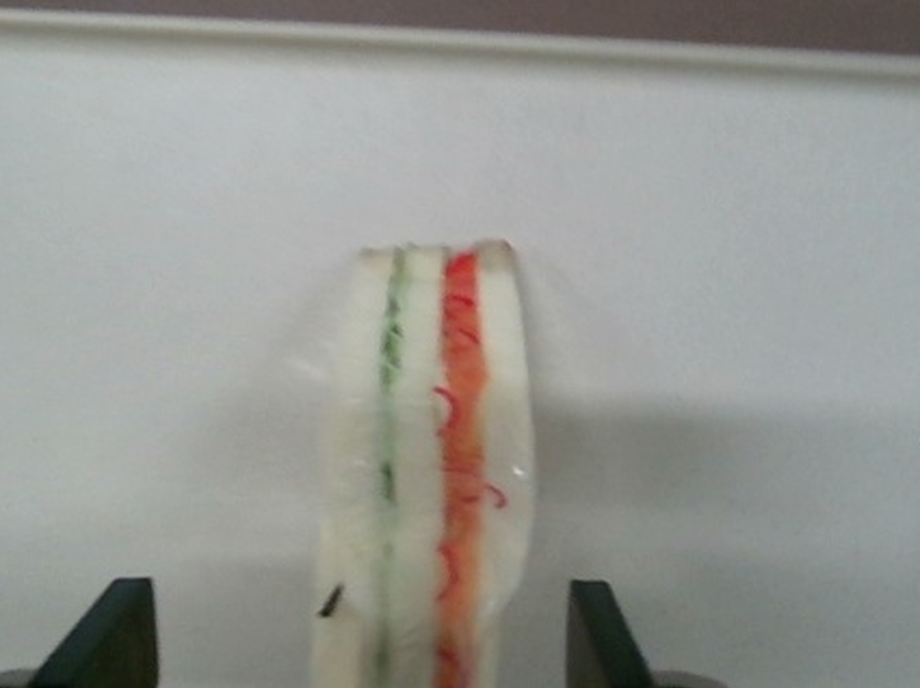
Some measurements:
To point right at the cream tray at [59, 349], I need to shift 4 in left and 1 in up.
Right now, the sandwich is 2 in from the gripper tips.
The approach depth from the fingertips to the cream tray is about 4 in.
